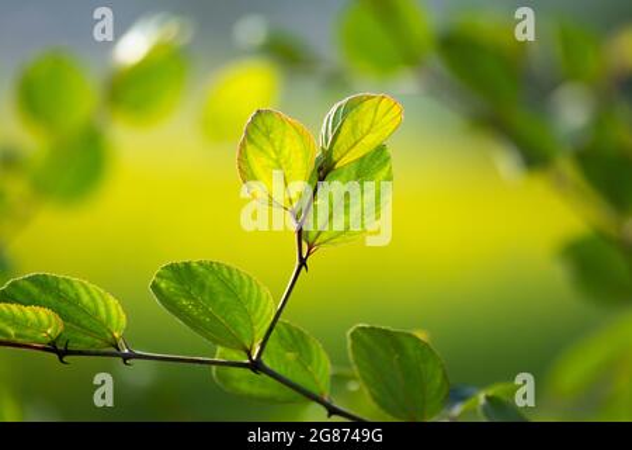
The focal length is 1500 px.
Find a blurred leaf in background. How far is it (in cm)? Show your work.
Pixel: (149, 69)
Opposite edges: (132, 123), (167, 14)
Size in pixels = √((167 − 132)² + (123 − 14)²) = 114 px
Actual size ≈ 4.4 cm
Depth = focal length × actual size / size in pixels = 1500 × 4.4 / 114 = 57.9 cm
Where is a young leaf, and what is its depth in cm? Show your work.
Pixel: (216, 303)
Opposite edges: (156, 274), (266, 326)
Size in pixels = √((266 − 156)² + (326 − 274)²) = 122 px
Actual size ≈ 2.8 cm
Depth = focal length × actual size / size in pixels = 1500 × 2.8 / 122 = 34.4 cm
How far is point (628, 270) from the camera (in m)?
0.582
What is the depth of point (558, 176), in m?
0.588
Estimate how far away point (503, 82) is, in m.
0.571
